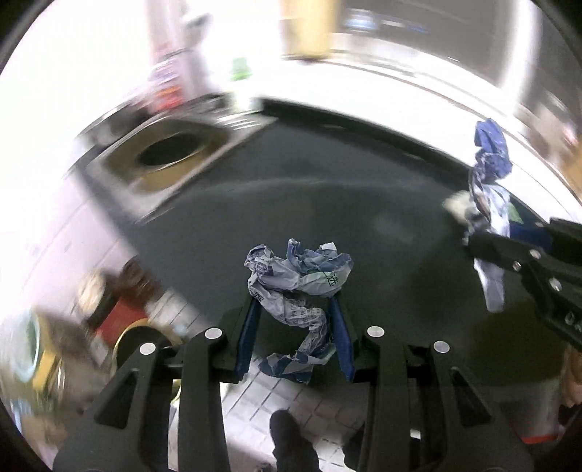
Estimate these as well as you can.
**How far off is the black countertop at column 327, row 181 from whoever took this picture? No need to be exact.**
Roughly 39 cm

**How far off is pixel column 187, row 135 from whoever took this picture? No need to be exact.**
Roughly 60 cm

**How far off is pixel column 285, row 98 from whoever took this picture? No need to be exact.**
Roughly 54 cm

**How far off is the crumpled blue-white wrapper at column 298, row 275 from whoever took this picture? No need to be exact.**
Roughly 10 cm

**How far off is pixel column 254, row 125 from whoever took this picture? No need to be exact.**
Roughly 51 cm

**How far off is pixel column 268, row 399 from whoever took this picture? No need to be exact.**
Roughly 75 cm

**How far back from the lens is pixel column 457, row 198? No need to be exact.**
Roughly 33 cm

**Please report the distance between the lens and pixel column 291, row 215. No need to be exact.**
Roughly 34 cm

